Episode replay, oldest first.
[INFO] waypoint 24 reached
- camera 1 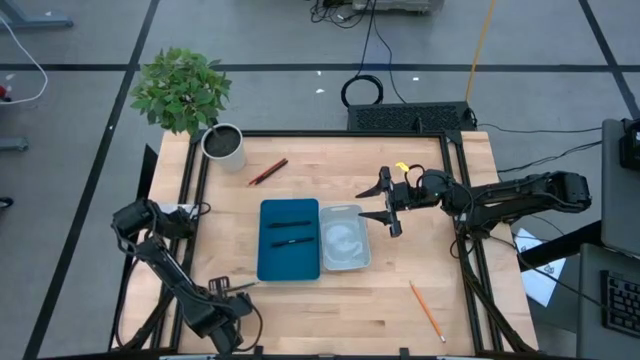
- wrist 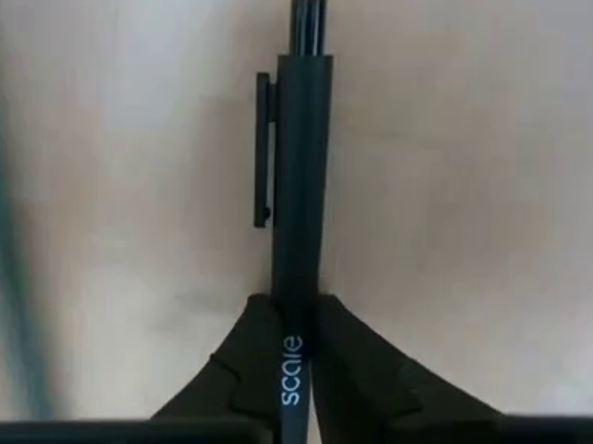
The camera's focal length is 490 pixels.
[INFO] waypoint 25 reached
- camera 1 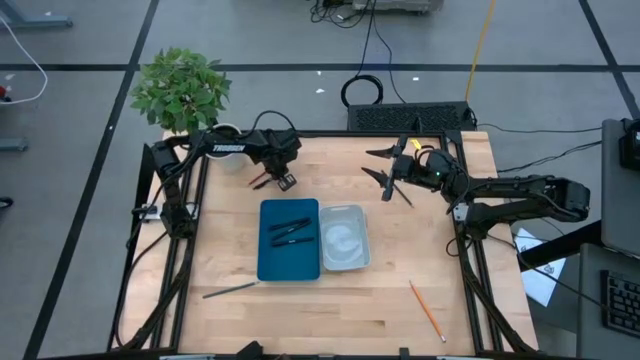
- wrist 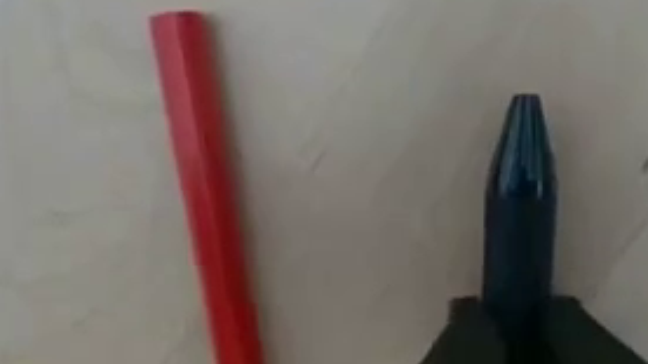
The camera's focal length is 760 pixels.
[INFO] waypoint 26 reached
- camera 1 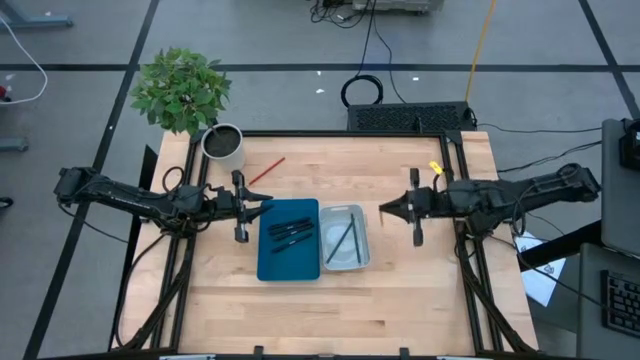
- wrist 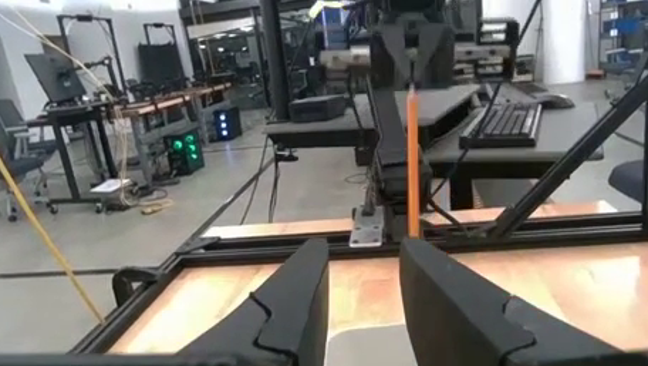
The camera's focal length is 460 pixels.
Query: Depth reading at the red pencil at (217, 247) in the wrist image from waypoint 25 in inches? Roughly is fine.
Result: 4
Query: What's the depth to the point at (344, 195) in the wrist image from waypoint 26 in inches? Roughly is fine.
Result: 132
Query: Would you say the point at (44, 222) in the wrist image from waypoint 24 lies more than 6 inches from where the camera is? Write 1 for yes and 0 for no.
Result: 0
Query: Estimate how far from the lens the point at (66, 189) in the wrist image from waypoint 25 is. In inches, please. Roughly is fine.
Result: 5
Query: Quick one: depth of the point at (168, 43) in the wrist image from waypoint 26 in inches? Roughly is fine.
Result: 207
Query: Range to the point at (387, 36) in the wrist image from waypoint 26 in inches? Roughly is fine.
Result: 16
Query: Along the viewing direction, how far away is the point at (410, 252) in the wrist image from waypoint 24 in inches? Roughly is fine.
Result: 5
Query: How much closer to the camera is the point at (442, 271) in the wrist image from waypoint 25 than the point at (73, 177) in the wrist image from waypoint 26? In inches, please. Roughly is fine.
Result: 160
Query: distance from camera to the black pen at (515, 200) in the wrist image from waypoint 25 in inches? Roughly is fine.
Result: 4
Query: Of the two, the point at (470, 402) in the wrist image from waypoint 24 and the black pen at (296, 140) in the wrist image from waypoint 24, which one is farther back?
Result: black pen at (296, 140) in the wrist image from waypoint 24
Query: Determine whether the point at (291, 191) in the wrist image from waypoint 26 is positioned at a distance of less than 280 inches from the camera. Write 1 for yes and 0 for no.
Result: 1
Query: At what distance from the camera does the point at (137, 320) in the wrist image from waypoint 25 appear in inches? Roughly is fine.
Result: 5
